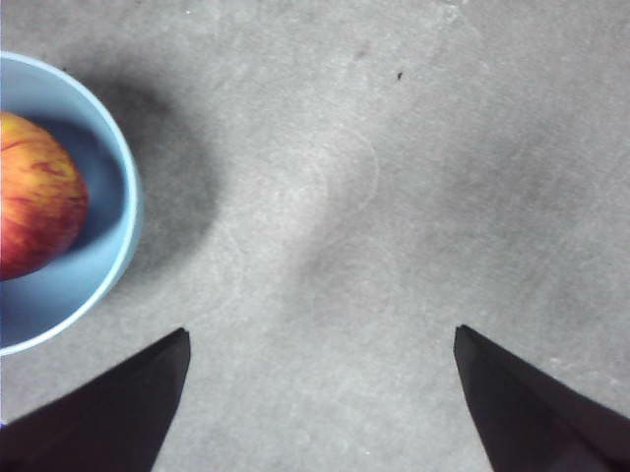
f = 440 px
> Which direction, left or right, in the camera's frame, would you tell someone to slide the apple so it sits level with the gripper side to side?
Right
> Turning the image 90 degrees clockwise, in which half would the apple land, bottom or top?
Top
